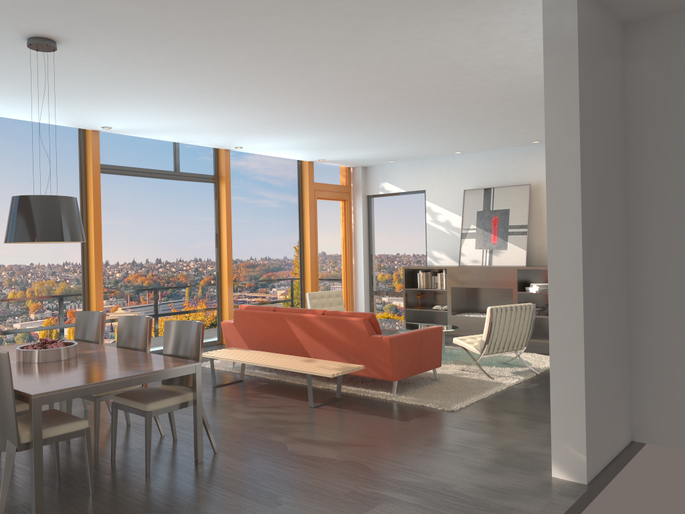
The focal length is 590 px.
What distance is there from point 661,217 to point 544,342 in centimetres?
499

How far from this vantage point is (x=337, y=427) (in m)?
4.98

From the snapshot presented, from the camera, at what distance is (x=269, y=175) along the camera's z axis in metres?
10.6

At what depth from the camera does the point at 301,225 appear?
36.4 feet

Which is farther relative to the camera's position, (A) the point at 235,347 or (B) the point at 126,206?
(B) the point at 126,206

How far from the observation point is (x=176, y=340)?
4672mm

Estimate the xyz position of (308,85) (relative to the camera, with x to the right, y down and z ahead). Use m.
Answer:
(-0.34, -1.66, 5.93)

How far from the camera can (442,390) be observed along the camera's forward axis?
6.07 m

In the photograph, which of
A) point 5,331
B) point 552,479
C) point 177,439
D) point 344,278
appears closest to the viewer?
point 552,479

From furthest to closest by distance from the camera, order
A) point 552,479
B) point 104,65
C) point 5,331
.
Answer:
point 5,331, point 104,65, point 552,479

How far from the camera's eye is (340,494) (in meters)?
3.64

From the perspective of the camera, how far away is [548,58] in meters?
3.81

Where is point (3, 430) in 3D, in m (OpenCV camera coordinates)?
(-1.93, 1.01, 3.37)

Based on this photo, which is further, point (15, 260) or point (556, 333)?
point (15, 260)

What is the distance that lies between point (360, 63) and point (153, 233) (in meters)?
4.76

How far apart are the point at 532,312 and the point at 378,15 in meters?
4.04

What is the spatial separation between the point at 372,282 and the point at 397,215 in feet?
4.82

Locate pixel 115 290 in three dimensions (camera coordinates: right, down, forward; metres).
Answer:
(-3.17, 0.53, 8.27)

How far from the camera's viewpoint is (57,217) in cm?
438

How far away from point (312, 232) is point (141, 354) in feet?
21.7

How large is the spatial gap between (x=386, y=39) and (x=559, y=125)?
1.63m

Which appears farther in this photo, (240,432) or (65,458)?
(240,432)

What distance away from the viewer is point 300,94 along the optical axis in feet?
20.5
